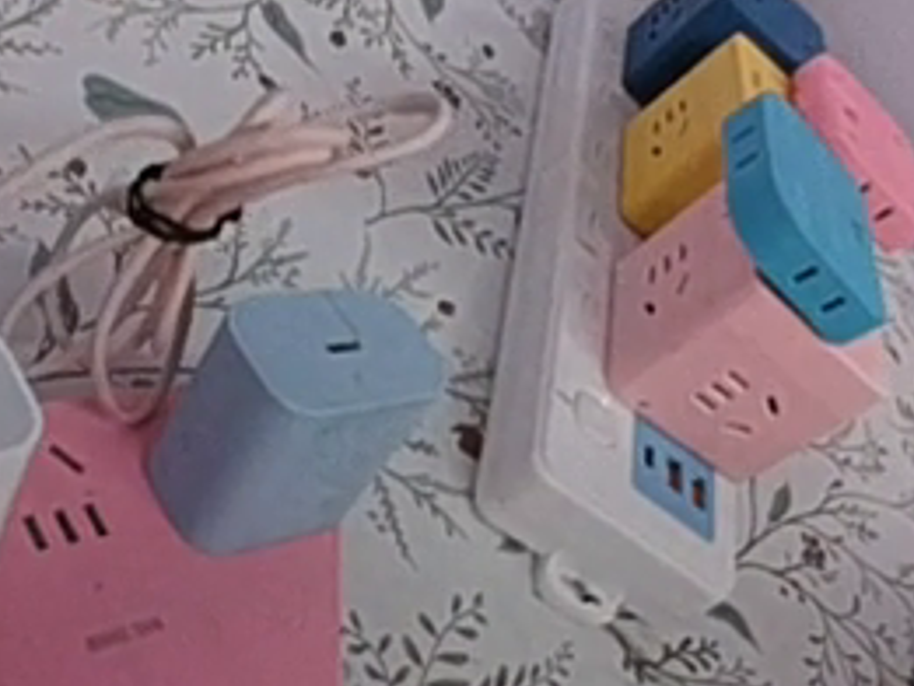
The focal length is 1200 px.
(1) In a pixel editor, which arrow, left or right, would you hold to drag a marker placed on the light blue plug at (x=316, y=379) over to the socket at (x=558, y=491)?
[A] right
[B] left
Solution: [A] right
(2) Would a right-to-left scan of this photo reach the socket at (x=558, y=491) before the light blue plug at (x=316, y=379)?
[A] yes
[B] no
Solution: [A] yes
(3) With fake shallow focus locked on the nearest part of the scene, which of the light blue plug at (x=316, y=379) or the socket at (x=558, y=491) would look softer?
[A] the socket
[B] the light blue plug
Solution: [A] the socket
